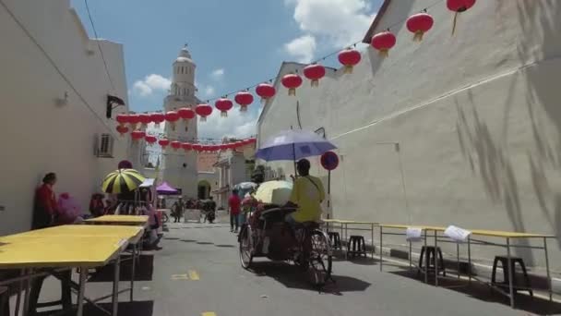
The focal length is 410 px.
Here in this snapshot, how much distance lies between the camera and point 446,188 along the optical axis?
330 inches

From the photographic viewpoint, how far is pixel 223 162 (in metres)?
45.5

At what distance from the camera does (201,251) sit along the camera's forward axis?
34.0 ft

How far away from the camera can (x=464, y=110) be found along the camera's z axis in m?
7.97

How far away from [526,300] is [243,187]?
1493 centimetres

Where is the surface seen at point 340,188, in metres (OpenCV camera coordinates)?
(1.94, 0.98, 13.25)

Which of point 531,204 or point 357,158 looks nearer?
point 531,204

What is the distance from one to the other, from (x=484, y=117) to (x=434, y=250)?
2661 mm

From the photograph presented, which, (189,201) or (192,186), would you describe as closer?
(189,201)

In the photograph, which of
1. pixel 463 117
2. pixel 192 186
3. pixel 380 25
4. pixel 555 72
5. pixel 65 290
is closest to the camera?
pixel 65 290

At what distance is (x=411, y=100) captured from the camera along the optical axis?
997 cm

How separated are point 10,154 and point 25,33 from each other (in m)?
2.23

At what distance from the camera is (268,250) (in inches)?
275

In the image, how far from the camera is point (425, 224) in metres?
8.94

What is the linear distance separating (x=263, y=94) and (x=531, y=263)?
7.61m

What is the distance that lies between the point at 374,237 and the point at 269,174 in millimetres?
10613

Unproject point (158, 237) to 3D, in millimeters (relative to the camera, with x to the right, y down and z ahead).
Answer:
(-3985, 2571, 13250)

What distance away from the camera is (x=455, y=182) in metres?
8.13

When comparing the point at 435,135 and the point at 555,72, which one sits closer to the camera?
the point at 555,72

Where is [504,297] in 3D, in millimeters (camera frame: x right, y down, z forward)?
(3204, 2001, 5820)

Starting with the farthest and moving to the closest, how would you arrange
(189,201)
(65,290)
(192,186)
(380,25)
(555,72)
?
(192,186) → (189,201) → (380,25) → (555,72) → (65,290)

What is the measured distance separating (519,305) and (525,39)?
171 inches

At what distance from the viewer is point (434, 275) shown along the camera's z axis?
7355 millimetres
